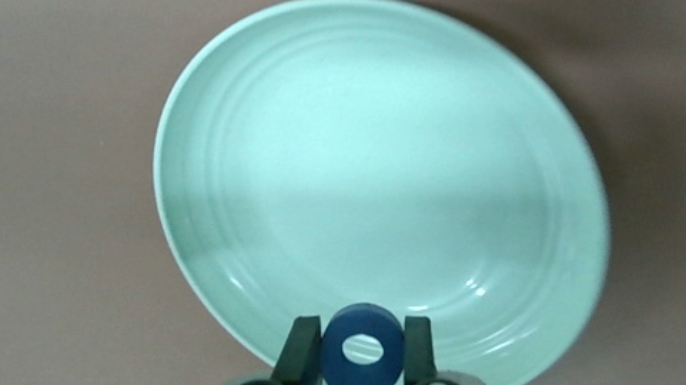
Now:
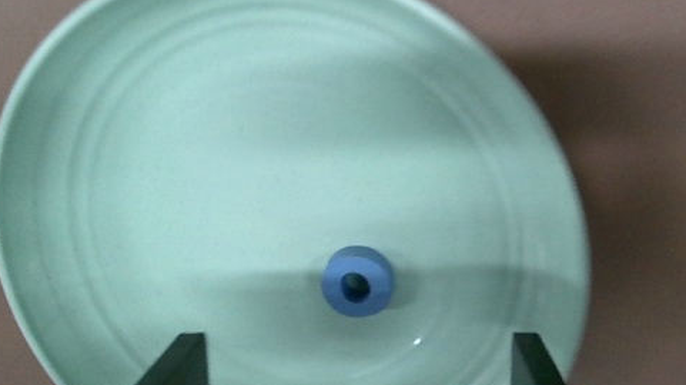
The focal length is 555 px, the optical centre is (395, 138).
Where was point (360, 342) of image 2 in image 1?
[424, 283]
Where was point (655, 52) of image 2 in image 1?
[682, 76]
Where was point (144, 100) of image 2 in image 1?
[264, 89]
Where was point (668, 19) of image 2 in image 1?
out of view
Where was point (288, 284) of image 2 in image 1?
[370, 235]
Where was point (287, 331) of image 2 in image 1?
[367, 270]
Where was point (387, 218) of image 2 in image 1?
[451, 192]
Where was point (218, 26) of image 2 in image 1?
[326, 37]
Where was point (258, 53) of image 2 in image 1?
[356, 59]
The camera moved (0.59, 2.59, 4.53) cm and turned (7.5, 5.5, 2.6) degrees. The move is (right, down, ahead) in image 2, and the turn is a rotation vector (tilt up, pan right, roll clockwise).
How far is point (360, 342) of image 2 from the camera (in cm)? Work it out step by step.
Match in image 1: (424, 283)
Lens distortion: small
Without the rotation = (424, 283) rotated by (-7.5, -5.5, -2.6) degrees = (379, 363)
Parallax in y = 363 − 342 = 21 px
Pixels from centre = 363 − 138 = 225 px
Depth = (focal length × move down − pixels from centre × move ahead) ÷ parallax = (555 × 2.59 − 225 × 4.53) ÷ 21 = (1437.45 − 1019.25) ÷ 21 = 418.2 ÷ 21 = 19.9 cm
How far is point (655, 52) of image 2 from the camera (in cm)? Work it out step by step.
Match in image 1: (682, 76)
Lens distortion: small
Without the rotation = (682, 76) rotated by (-7.5, -5.5, -2.6) degrees = (614, 139)
Parallax in y = 139 − 52 = 87 px
Pixels from centre = 139 − 138 = 1 px
Depth = (focal length × move down − pixels from centre × move ahead) ÷ parallax = (555 × 2.59 − 1 × 4.53) ÷ 87 = (1437.45 − 4.53) ÷ 87 = 1432.92 ÷ 87 = 16.5 cm
